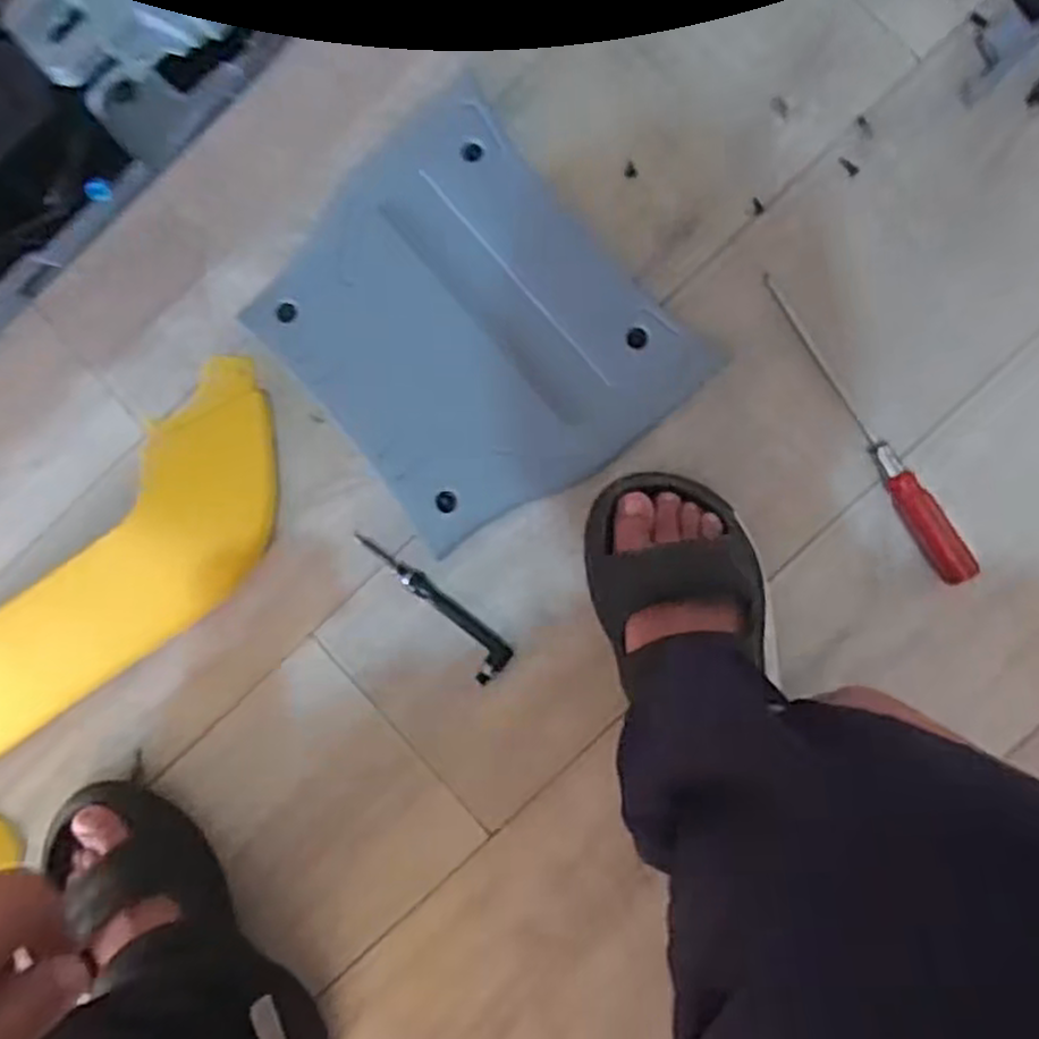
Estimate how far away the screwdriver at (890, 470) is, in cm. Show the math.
Opposite edges: (762, 275), (967, 582)
Actual span parallel to the image plane ≈ 26.2 cm
Span in pixels = √((967 - 762)² + (582 - 275)²) = 369 px
Focal length ≈ 860 px
Distance = focal length × actual span / span in pixels = 860 × 26.2 / 369 = 61.1 cm
